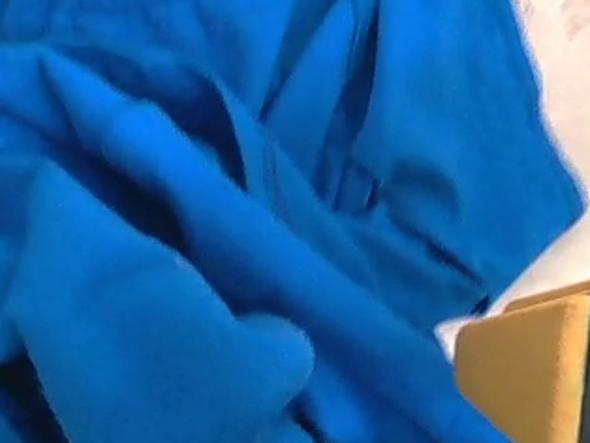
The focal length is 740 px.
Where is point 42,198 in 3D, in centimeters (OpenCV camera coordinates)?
(-4.8, -0.4, 13.8)

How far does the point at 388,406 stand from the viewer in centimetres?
20.1

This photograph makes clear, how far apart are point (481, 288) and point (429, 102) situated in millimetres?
72

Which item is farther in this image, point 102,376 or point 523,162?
point 523,162

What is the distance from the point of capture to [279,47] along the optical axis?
264 mm

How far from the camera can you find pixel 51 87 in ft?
0.558

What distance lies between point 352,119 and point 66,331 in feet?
0.560

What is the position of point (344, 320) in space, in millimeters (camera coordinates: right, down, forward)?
(13, 25, 188)

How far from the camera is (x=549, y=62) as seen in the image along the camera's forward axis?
0.374 meters

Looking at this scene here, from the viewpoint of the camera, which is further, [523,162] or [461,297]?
[523,162]

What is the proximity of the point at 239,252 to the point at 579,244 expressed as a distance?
0.739 feet

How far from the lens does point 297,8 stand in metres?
0.282

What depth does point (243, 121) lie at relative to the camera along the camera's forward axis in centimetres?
20.3

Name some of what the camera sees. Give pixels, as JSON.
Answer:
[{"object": "shirt", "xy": [149, 237]}]

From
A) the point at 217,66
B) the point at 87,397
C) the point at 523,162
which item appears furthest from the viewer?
the point at 523,162

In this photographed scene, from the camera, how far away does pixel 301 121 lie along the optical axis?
0.842 feet

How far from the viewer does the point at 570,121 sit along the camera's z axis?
0.371 m

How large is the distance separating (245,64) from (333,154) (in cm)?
4.3
